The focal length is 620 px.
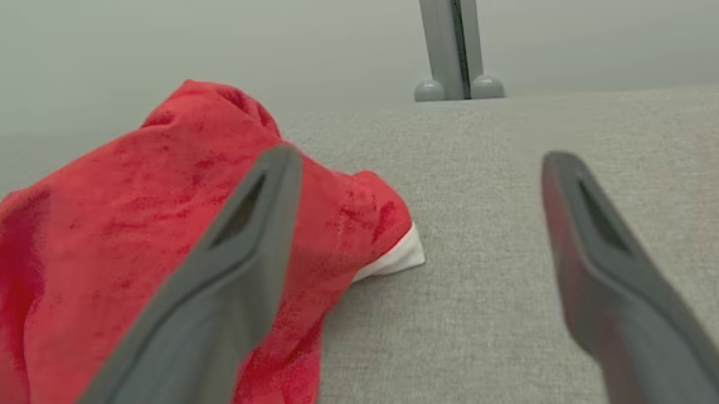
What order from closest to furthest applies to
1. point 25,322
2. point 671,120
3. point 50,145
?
1. point 25,322
2. point 671,120
3. point 50,145

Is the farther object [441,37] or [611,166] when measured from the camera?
[441,37]

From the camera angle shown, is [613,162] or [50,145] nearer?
[613,162]

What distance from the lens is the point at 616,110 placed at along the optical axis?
386mm

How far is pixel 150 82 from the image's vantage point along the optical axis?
836 millimetres

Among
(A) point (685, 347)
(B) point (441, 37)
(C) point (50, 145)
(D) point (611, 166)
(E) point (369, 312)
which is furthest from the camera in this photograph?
(B) point (441, 37)

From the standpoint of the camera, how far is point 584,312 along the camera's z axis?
84 mm

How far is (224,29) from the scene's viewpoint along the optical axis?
757mm

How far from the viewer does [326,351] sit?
0.877 ft

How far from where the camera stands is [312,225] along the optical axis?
233 mm

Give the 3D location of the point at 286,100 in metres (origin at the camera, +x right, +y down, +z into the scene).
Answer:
(-0.094, -0.133, 0.795)

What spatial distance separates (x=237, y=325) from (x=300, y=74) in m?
0.71

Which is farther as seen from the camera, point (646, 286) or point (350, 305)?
point (350, 305)

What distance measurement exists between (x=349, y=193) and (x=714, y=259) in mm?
163

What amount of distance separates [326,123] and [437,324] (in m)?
0.22

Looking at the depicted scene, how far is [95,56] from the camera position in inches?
32.87

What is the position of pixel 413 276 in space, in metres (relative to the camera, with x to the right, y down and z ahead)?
(0.025, 0.034, 0.290)

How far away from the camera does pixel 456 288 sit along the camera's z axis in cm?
27.8

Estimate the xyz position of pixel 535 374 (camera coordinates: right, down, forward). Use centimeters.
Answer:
(6.7, 6.5, 23.6)

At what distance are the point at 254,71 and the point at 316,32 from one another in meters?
0.10

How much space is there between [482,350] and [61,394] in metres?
0.15

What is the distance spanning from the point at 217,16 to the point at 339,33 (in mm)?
153

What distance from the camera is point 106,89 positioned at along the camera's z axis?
0.86m
